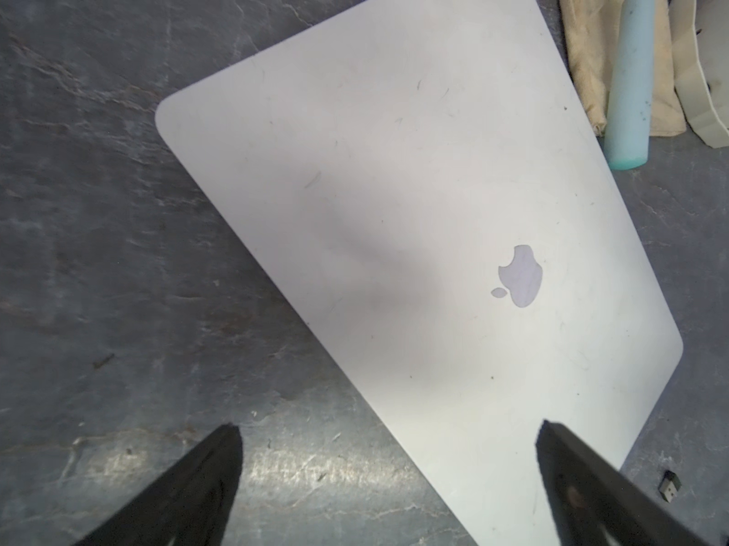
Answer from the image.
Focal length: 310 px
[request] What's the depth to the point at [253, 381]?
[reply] 13.3 cm
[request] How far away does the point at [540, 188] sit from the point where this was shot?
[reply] 17.8 cm
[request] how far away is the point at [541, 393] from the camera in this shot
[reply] 17.6 cm
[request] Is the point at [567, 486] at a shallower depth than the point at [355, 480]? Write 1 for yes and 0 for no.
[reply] 1
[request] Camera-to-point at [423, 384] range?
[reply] 15.1 cm
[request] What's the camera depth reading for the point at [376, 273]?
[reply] 14.3 cm
